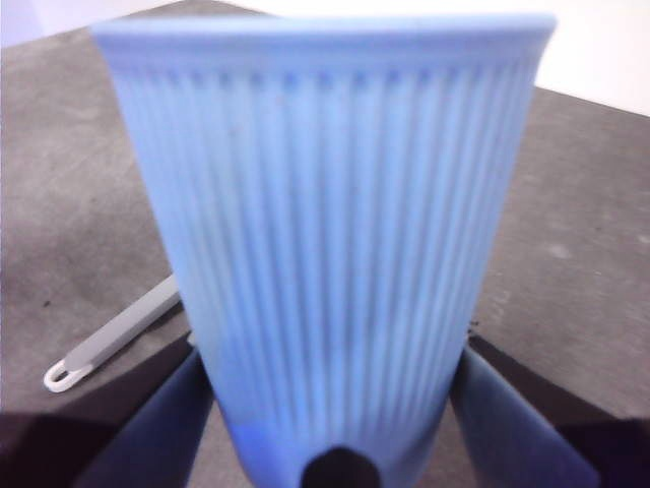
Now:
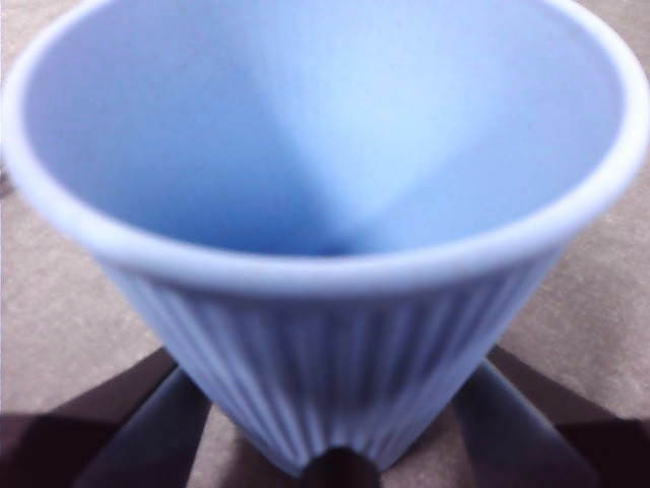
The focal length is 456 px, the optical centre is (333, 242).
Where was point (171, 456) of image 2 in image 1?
on the gripper
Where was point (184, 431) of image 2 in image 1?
on the gripper
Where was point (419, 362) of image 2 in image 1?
on the gripper
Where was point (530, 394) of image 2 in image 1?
on the gripper
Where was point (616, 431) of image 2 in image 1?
on the gripper
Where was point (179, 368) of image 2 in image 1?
on the gripper
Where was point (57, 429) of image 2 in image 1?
on the gripper
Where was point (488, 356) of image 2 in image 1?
on the gripper
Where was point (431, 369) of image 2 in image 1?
on the gripper
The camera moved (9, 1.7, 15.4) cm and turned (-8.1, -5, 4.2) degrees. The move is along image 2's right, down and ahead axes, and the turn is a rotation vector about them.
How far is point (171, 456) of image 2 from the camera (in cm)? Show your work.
In image 1: it moves with the camera, so can't triangulate
Estimated depth: about 9.2 cm
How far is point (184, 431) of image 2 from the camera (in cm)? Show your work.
In image 1: it moves with the camera, so can't triangulate
Estimated depth: about 9.8 cm
